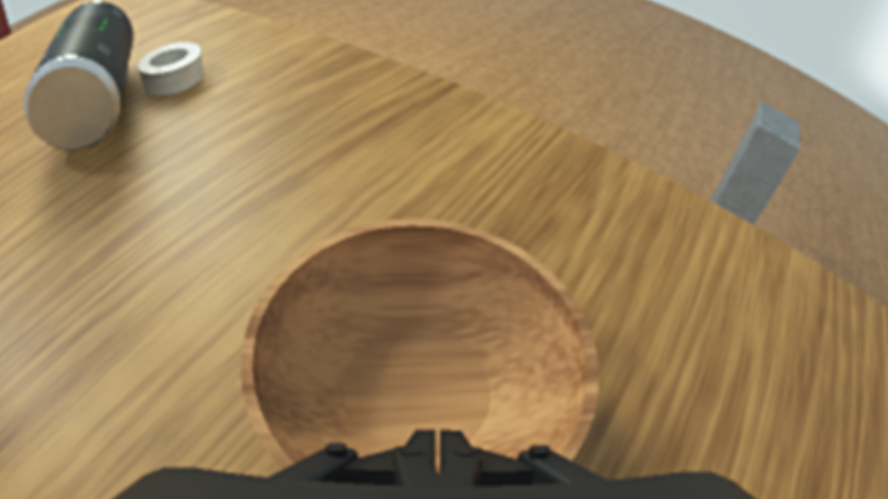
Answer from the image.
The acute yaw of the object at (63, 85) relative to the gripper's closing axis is 65 deg.
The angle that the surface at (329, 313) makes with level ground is 39 deg.
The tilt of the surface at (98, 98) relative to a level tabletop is 90 deg.
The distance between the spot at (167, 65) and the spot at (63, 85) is 11 cm.
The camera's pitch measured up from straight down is 43 deg.
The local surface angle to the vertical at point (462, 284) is 48 deg.
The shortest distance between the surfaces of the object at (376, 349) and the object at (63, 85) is 19 cm.
